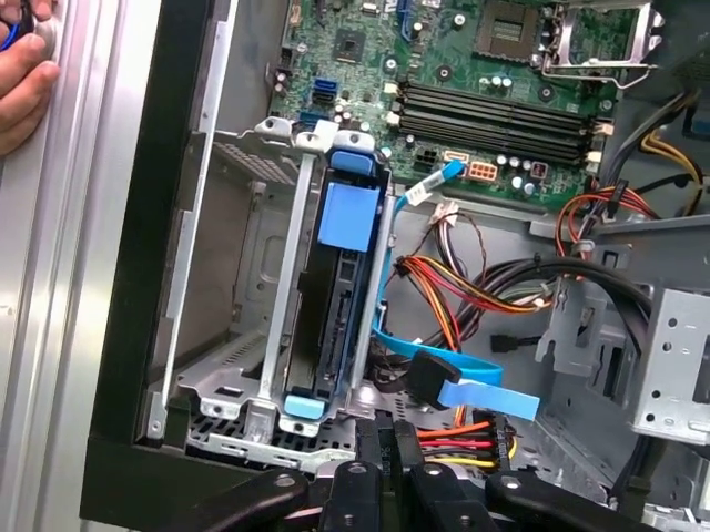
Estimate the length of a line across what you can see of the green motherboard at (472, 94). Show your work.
True span ≈ 24.2 cm
Endpoints: (279, 67), (611, 114)
Apparent span = sqrt((611 - 279)^2 + (114 - 67)^2) = 335 px
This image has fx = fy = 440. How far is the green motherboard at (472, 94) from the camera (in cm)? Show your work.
Distance from the camera = focal length * true span / apparent span = 440 * 24.2 / 335 = 31.8 cm
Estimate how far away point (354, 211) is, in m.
0.185
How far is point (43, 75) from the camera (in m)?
0.330
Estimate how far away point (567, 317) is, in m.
0.281
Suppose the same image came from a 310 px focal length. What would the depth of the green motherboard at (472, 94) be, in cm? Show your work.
Distance from the camera = focal length * true span / apparent span = 310 * 24.2 / 335 = 22.4 cm
